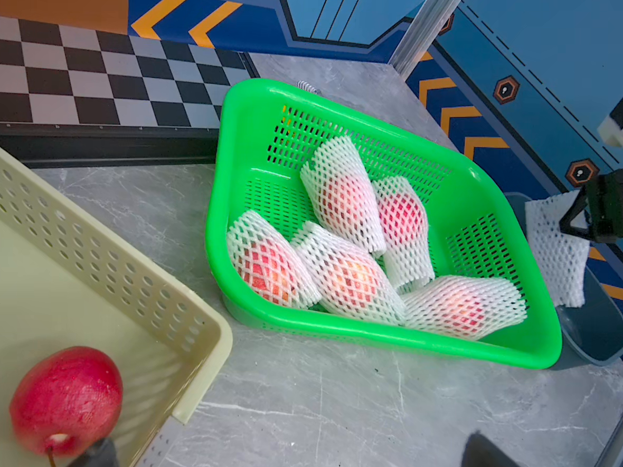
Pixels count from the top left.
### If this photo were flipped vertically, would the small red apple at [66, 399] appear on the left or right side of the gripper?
left

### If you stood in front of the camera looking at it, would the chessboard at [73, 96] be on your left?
no

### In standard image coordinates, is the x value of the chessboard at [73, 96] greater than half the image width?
no

